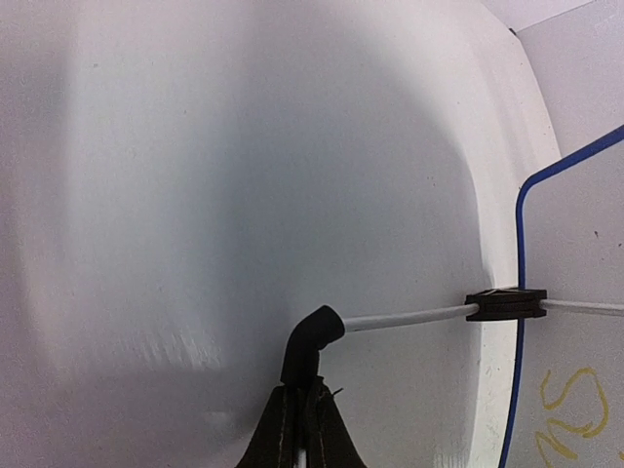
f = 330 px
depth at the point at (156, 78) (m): 0.089
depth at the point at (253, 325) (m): 0.096
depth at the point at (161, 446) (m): 0.073
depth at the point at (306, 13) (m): 0.132
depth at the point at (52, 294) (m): 0.065
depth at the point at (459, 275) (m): 0.169
